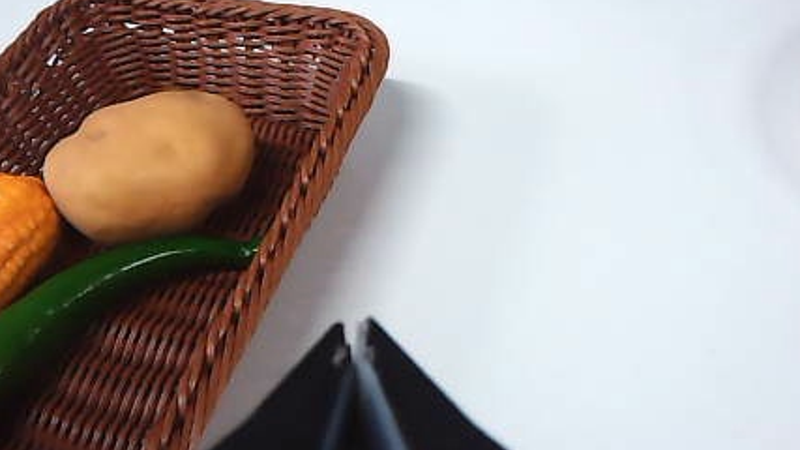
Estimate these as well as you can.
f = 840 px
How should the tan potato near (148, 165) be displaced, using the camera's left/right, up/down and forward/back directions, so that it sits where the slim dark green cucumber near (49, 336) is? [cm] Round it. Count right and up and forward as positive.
(-3, -7, -2)

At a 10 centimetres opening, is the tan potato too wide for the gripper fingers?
No.

